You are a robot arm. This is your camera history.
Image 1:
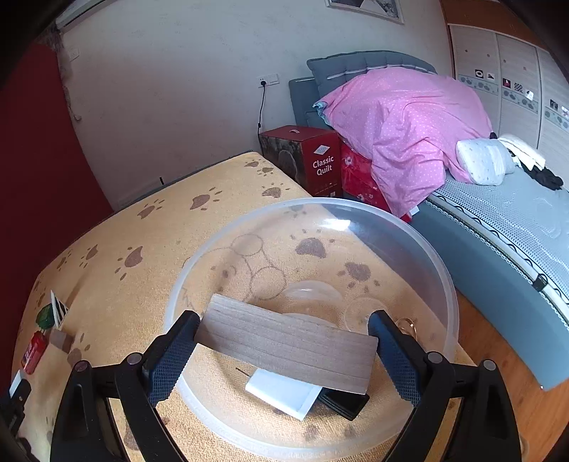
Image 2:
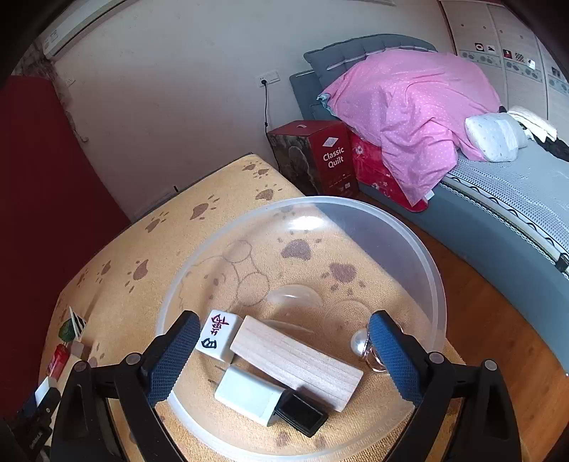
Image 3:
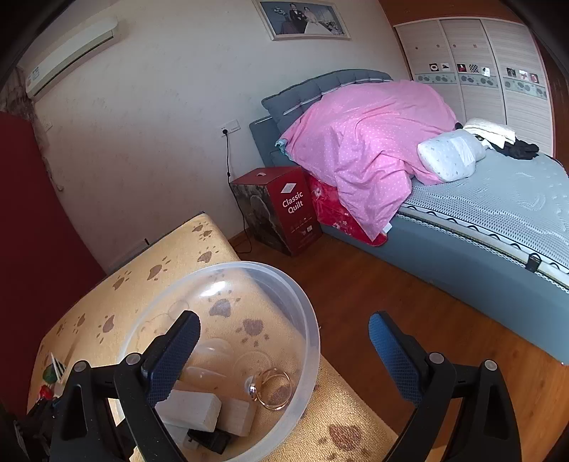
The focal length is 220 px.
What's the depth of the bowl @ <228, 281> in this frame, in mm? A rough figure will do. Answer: 270
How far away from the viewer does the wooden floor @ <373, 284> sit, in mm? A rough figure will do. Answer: 1032
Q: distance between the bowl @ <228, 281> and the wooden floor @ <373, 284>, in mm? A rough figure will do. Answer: 929
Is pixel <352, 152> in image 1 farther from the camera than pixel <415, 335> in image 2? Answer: yes
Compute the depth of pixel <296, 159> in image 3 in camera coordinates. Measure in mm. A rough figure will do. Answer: 1318
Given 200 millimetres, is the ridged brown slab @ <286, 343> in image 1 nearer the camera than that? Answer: yes
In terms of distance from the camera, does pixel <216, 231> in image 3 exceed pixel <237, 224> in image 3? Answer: no
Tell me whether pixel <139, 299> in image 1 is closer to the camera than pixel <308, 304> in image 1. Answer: no
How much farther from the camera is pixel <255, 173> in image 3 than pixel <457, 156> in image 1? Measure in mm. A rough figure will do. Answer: 719
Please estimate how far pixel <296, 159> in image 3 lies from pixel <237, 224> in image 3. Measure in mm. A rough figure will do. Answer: 706
